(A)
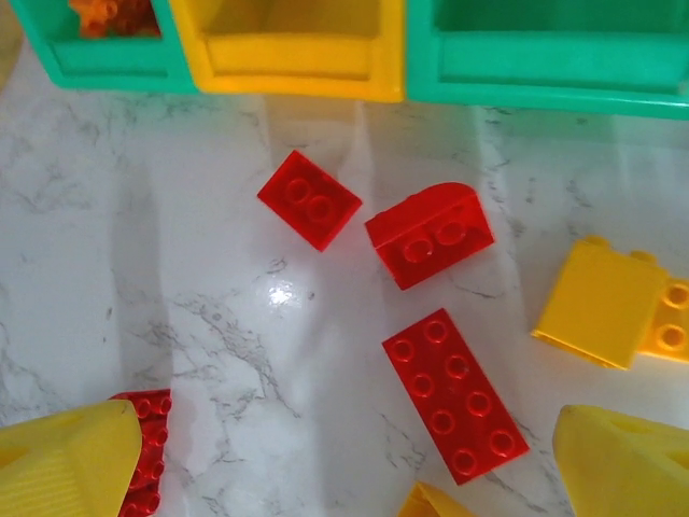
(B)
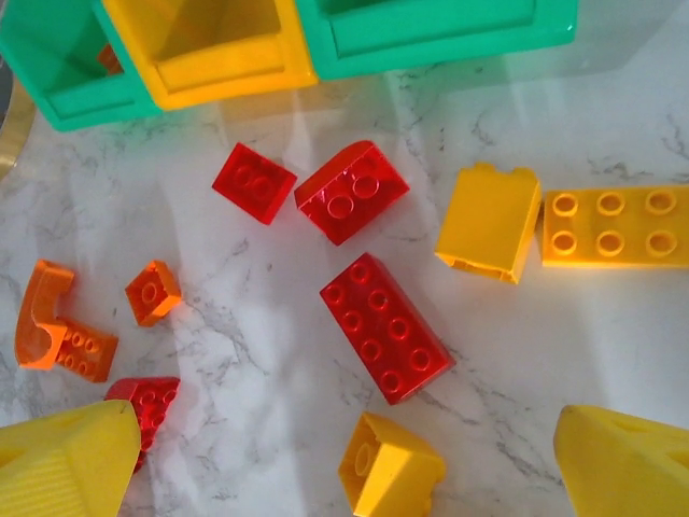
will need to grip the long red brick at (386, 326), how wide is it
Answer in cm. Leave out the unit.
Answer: 3.3
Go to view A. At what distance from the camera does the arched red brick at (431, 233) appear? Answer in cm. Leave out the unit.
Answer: 18.3
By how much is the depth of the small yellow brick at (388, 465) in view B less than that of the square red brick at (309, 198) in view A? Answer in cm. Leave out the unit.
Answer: 4.2
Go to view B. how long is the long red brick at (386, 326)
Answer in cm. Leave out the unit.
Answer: 6.3
